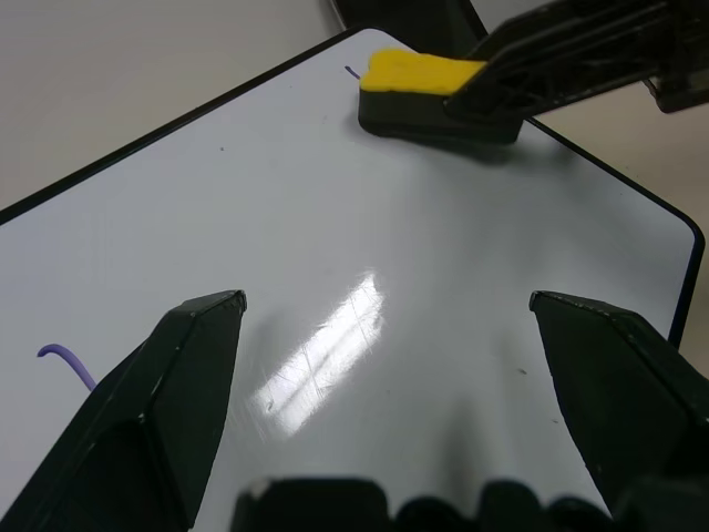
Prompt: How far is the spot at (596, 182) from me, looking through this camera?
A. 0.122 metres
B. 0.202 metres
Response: B. 0.202 metres

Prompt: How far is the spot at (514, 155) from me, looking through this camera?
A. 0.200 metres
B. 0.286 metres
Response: A. 0.200 metres

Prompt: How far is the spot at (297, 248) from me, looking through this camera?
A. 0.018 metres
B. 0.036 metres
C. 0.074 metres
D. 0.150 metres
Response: D. 0.150 metres

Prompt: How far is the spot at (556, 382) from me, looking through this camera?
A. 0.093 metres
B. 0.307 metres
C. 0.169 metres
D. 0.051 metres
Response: A. 0.093 metres

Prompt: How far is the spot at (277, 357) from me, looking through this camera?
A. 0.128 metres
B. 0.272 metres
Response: A. 0.128 metres

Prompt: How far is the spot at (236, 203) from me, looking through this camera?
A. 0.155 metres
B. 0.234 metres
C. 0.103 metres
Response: A. 0.155 metres

